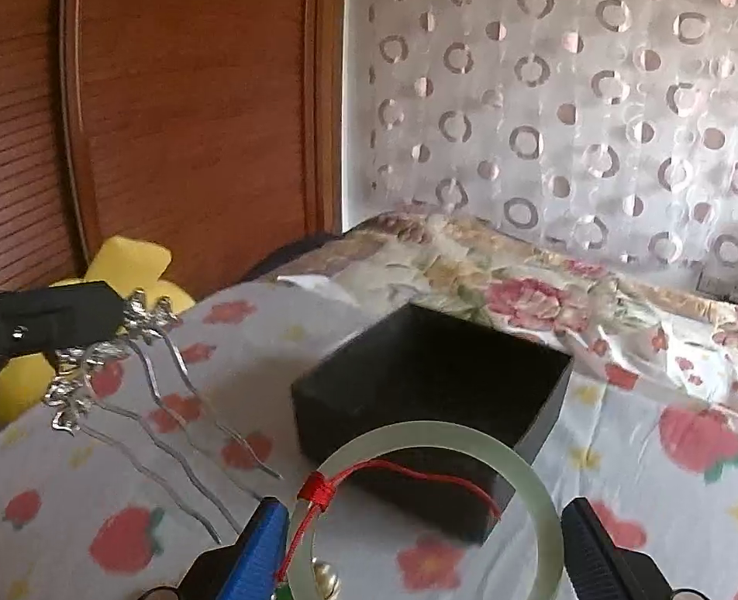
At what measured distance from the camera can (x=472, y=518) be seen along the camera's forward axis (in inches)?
8.39

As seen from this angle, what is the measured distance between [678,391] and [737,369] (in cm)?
24.5

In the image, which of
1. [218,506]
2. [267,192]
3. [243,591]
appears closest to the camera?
[243,591]

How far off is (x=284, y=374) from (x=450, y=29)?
6.435 feet

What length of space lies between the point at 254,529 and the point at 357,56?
7.664 ft

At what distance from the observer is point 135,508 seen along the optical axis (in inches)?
9.74

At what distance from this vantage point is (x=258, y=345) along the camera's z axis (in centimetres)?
40.9

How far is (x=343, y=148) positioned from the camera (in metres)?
2.319

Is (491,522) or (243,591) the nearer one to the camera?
(243,591)

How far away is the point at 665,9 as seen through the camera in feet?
4.386

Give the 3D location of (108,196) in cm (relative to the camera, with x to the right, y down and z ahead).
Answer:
(-49.8, -21.6, 80.5)

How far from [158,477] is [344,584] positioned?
14.3 centimetres

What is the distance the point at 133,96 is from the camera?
2.606ft

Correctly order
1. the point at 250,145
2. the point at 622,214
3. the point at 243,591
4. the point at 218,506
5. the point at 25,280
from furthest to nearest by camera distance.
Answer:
the point at 622,214, the point at 250,145, the point at 25,280, the point at 218,506, the point at 243,591

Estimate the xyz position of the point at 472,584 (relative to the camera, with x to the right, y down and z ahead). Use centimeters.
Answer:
(4.9, 13.8, 19.9)

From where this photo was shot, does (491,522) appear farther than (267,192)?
No

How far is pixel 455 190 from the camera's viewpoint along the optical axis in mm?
2120

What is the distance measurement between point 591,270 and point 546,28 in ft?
3.656

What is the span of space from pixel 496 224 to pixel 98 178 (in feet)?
5.539

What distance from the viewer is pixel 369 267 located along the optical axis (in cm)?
113.8

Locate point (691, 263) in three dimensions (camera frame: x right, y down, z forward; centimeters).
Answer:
(132.9, -21.1, 167.0)

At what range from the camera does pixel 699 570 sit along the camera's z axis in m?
0.184

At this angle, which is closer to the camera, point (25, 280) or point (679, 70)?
point (25, 280)
